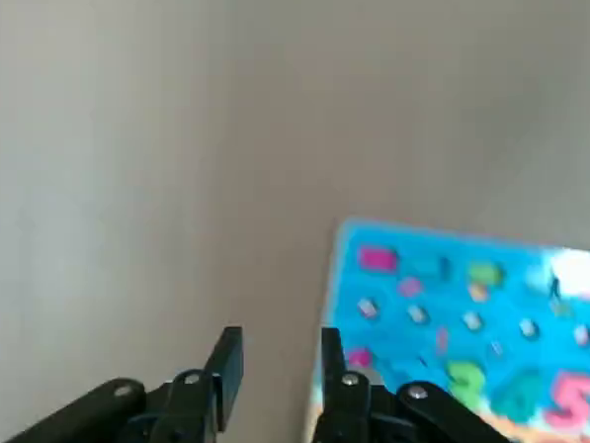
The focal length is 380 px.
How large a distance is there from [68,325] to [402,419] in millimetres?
229

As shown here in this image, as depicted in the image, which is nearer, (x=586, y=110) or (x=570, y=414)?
(x=586, y=110)

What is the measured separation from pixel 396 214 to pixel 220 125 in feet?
0.40

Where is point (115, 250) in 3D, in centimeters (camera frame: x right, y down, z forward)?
(-11.2, 1.8, 24.1)

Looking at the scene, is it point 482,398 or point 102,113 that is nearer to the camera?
point 102,113

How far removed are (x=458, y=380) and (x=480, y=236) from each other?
0.320ft

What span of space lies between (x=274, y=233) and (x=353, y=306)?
69 mm

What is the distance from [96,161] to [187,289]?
9.5cm

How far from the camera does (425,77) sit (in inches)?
9.11

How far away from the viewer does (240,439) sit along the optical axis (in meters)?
0.26

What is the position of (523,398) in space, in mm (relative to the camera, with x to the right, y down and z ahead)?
(155, 120, 255)

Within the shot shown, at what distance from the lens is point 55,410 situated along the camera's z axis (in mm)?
254

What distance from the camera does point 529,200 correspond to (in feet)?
0.80

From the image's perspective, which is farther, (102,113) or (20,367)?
(20,367)

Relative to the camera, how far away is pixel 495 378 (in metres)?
0.26

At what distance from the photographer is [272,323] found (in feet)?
0.82

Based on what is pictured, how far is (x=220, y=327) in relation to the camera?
25.0 cm

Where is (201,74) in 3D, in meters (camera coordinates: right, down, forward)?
(-0.056, -0.087, 0.227)

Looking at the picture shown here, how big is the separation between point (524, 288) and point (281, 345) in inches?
6.50

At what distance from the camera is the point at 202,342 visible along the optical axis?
25.1 centimetres

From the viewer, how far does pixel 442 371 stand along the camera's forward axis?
25.3cm
